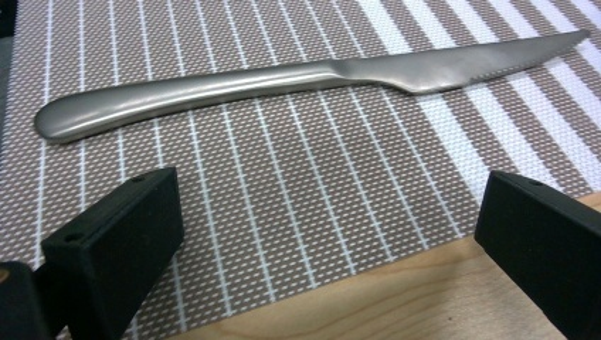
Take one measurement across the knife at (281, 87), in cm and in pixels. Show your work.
Real size ≈ 21.9 cm
Endpoints: (34, 122), (571, 48)
Size in the image = √((571 − 34)² + (122 − 48)²) = 542 px
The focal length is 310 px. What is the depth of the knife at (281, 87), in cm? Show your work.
Depth = focal length × real size ÷ size in the image = 310 × 21.9 ÷ 542 = 12.5 cm
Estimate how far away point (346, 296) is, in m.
0.091
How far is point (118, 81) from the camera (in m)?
0.121
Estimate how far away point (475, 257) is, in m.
0.098
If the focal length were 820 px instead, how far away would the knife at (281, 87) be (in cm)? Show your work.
Depth = focal length × real size ÷ size in the image = 820 × 21.9 ÷ 542 = 33.1 cm
